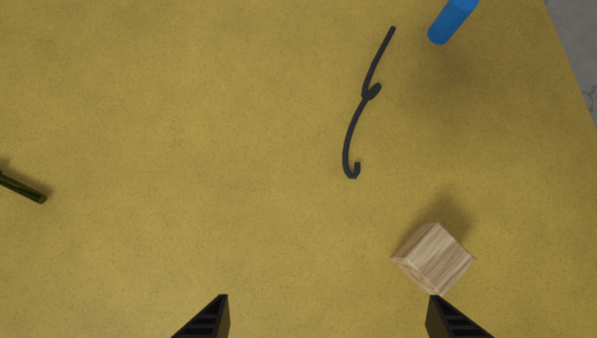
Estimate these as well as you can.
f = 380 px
how far left-right is the cube relative to the hand
I need it in inches. Tell me briefly.
It's 3.4 in to the right.
Tell me the horizontal and vertical moves to align the end effector with the cylinder. I need it in inches. Tell me briefly.
Shift 4.5 in to the right and 3.3 in up.
what's the side-to-side gap from the fingers to the bolt
I need it in inches. Tell me briefly.
That's 8.8 in to the left.
fingertips to the surface at x=200, y=239 under 17 in? (yes/no)
yes
